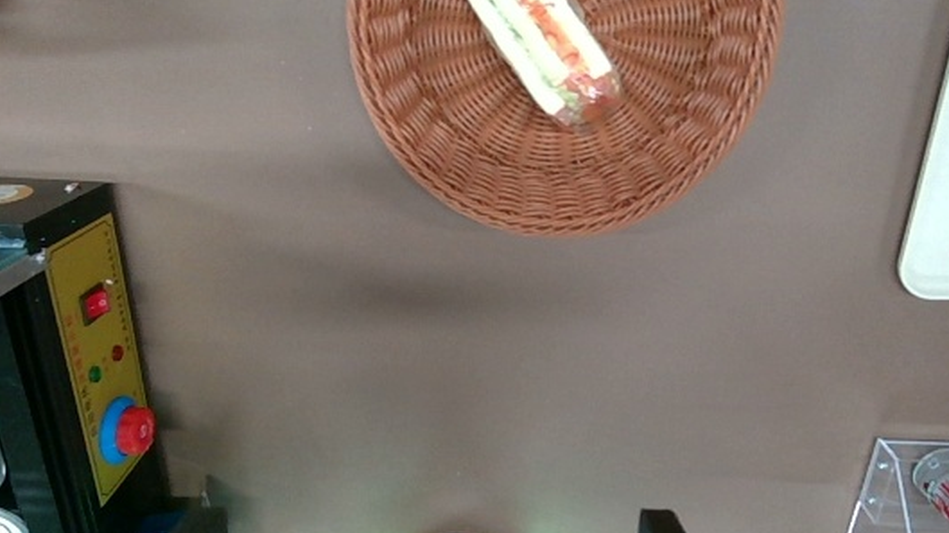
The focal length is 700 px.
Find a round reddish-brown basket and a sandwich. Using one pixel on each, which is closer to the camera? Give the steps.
Round reddish-brown basket: at (452, 126), depth ≈ 54.3 cm
Sandwich: at (539, 22), depth ≈ 43.1 cm
Depths: 43.1 < 54.3
Closer to the camera: sandwich
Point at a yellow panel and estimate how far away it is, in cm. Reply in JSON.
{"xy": [94, 377], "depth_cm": 56.1}
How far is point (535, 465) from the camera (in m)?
0.689
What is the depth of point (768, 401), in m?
0.651
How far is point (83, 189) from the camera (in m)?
0.554
